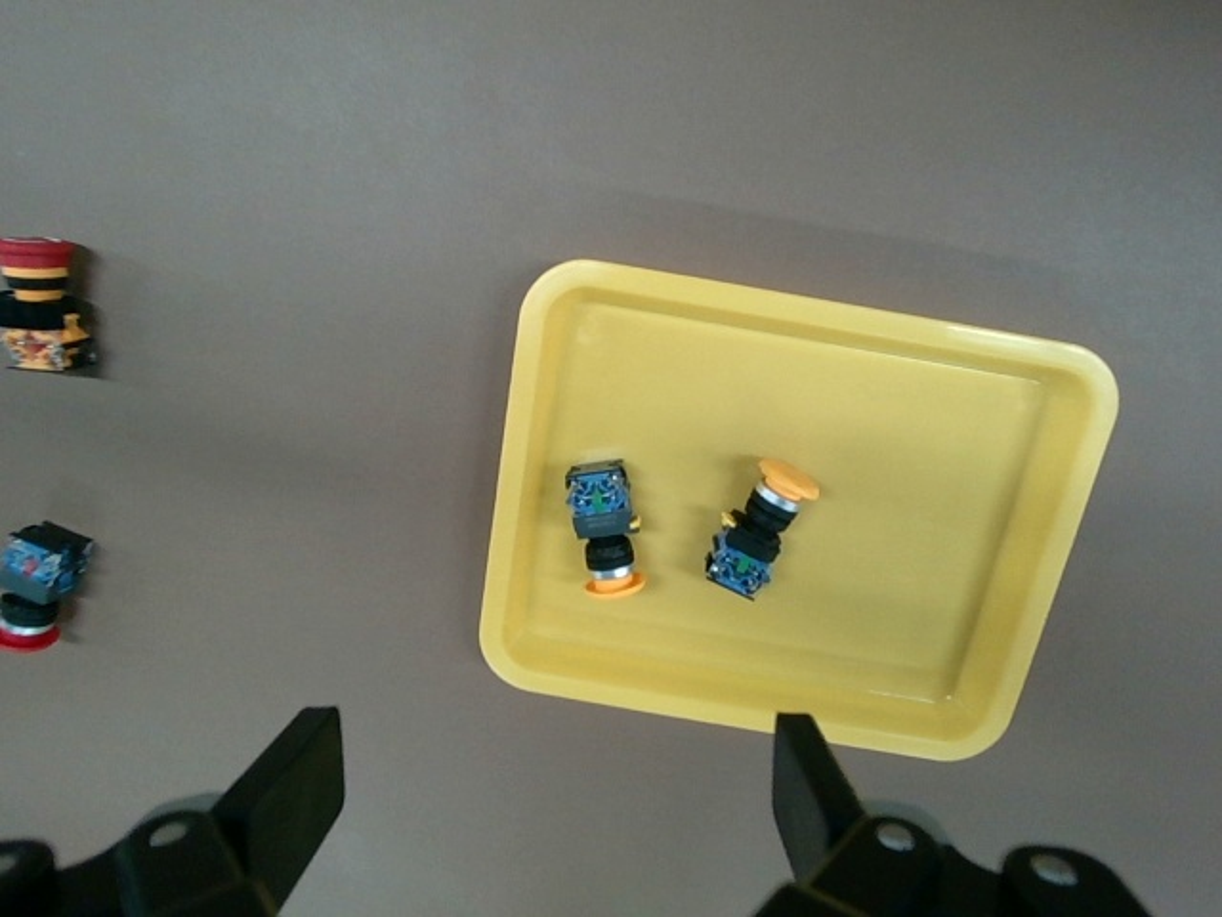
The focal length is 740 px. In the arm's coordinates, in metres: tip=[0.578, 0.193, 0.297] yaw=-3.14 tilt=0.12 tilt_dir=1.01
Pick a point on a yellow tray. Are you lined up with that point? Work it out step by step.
Yellow tray: pixel (951, 440)
Where the gripper would land: (624, 453)
Error right in the picture ≈ 0.195 m
Error up in the picture ≈ 0.009 m
Picture right, in the arm's axes = (cos(yaw), sin(yaw)) = (cos(-3.14), sin(-3.14)) = (-1.000, -0.002)
Picture up, in the arm's axes = (-sin(yaw), cos(yaw)) = (0.002, -1.000)
Move = error right × picture right + error up × picture up = 0.195 × (-1.000, -0.002) + 0.009 × (0.002, -1.000) = (-0.195, -0.009) m
Goal = tip + move = (0.578, 0.193) + (-0.195, -0.009) = (0.383, 0.184) m
Distance to move = √((-0.195)² + (-0.009)²) = 0.195 m
Lined up (within 0.02 m)? 0.195 ≥ 0.02, so no
